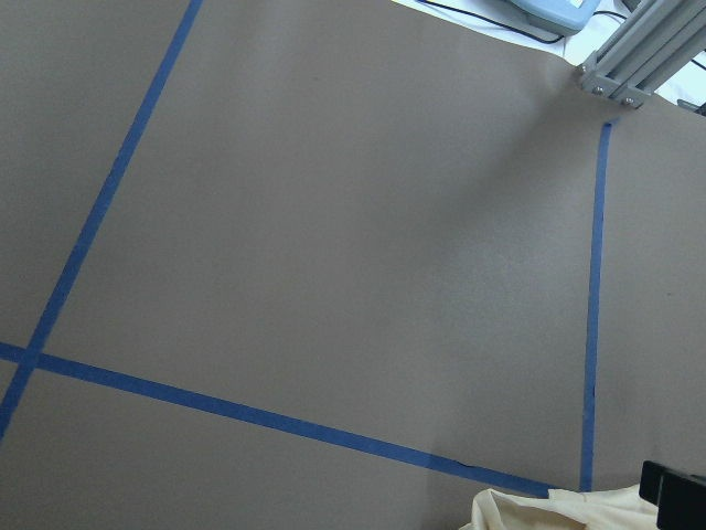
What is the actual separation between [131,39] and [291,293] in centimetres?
25.0

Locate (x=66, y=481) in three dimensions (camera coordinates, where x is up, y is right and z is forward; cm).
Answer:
(-13.1, -17.5, 31.2)

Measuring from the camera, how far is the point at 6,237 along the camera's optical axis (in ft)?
1.148

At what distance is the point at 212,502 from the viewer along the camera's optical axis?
325 millimetres

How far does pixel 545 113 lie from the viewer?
0.485m

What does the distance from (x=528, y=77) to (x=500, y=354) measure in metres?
0.275

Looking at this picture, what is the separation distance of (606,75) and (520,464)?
14.45 inches

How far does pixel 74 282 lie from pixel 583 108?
0.468 metres

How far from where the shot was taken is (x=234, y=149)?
407mm

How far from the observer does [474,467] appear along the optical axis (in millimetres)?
365

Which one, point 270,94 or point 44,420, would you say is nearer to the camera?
point 44,420

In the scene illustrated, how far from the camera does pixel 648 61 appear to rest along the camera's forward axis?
18.22 inches

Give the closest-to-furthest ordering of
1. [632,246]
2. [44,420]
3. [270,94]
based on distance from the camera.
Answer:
1. [44,420]
2. [270,94]
3. [632,246]

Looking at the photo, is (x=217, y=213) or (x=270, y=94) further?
(x=270, y=94)

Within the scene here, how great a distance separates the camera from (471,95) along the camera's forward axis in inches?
18.65

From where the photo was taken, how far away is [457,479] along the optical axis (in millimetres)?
360

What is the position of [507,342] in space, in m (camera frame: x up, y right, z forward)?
(-0.058, 0.121, 0.401)

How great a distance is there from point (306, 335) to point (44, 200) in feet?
0.685

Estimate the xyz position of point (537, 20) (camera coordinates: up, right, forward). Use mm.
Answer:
(318, 237, 658)

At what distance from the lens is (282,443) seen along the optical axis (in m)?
0.345

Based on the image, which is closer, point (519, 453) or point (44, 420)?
point (44, 420)

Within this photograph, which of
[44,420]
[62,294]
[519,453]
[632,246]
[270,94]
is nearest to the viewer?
[44,420]

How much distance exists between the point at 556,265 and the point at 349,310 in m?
0.185
